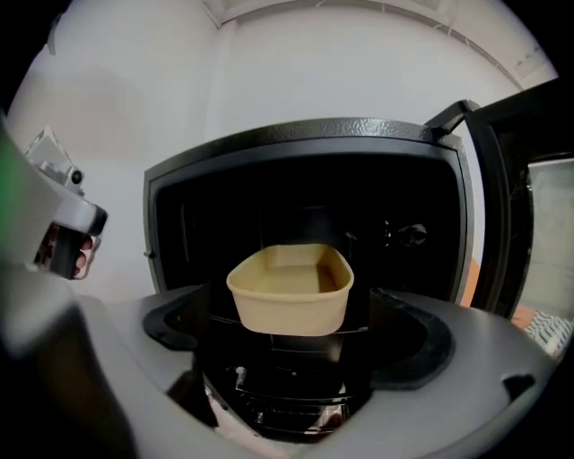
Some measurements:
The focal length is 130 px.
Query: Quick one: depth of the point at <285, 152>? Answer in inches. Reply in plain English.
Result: From the viewpoint of this photo, the point at <285, 152> is 3.8 inches away.
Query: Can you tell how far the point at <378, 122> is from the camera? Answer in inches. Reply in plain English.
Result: The point at <378, 122> has a depth from the camera of 3.2 inches.
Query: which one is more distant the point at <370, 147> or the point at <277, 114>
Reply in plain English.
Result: Of the point at <370, 147> and the point at <277, 114>, the one sitting further away is the point at <277, 114>.
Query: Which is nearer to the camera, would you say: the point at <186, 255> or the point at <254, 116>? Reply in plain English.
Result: Depth-wise, of the point at <186, 255> and the point at <254, 116>, the nearer is the point at <186, 255>.
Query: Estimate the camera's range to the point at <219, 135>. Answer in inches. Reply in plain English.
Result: Looking through the camera, the point at <219, 135> is about 19.0 inches away.
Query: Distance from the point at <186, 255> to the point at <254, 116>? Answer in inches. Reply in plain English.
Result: As the crow flies, the point at <254, 116> to the point at <186, 255> is 22.3 inches.
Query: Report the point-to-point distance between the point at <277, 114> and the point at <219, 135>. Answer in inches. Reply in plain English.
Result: Measured in 3D, the distance from the point at <277, 114> to the point at <219, 135> is 10.4 inches.
